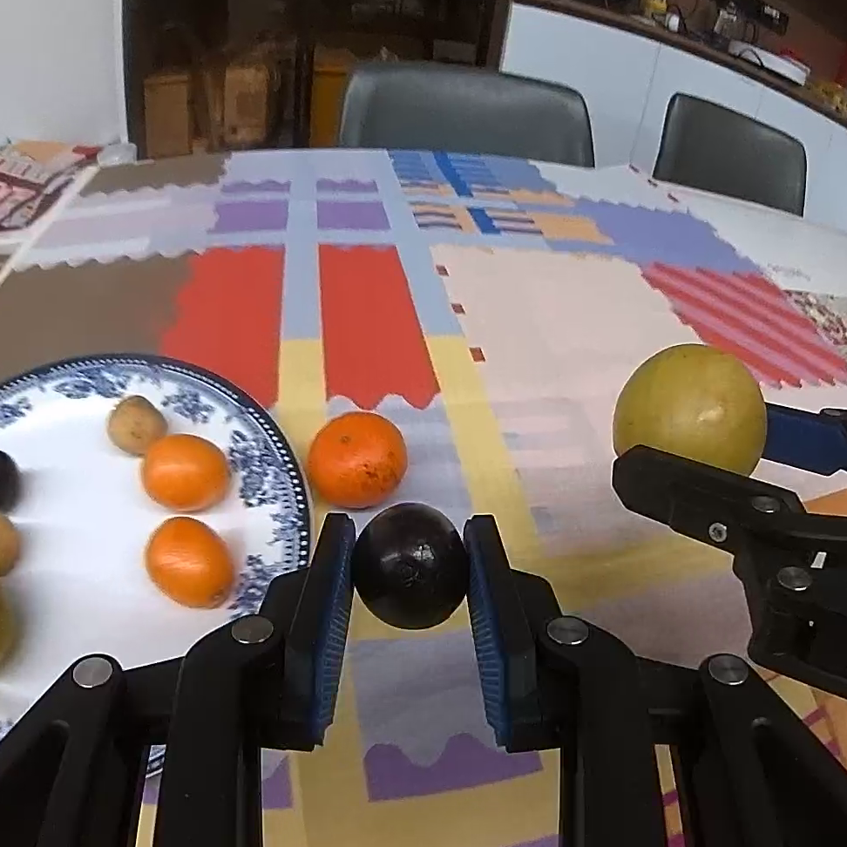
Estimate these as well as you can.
**If the lens is focused on the orange at <356, 458>, should I tell the photographer to turn the focus farther or nearer to sharpen the dark round fruit at <411, 567>?**
nearer

**Suppose the lens is sharp at the distance of the dark round fruit at <411, 567>. Is the orange at <356, 458> blurry from being in front of the focus or behind the focus?**
behind the focus

